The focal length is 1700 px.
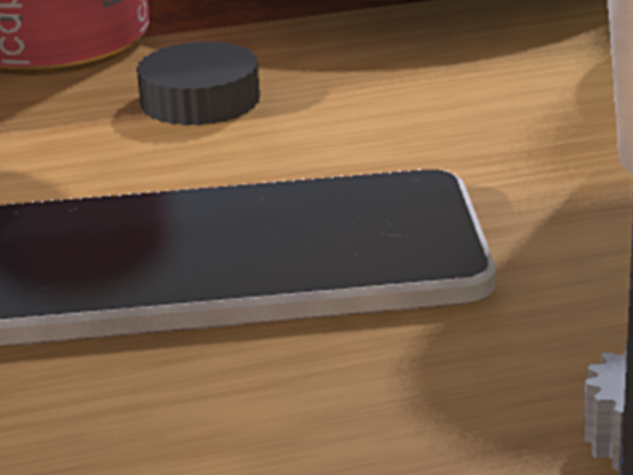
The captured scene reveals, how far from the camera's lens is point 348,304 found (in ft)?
1.484

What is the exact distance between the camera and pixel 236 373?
1.423 feet

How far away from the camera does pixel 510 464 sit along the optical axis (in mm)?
394

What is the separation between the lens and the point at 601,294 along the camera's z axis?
45.9 centimetres

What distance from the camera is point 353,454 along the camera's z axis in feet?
1.313

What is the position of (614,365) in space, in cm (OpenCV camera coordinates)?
(7.0, 3.0, 39.9)

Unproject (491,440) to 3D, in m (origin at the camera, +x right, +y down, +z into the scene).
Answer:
(0.042, 0.048, 0.402)

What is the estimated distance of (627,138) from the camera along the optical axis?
51.6 cm

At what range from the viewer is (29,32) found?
59.8 centimetres

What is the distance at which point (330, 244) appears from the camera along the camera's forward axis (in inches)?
18.64

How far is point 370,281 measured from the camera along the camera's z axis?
45.5 cm

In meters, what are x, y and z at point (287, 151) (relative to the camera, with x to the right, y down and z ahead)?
(-0.009, -0.028, 0.546)

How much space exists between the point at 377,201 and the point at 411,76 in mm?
111
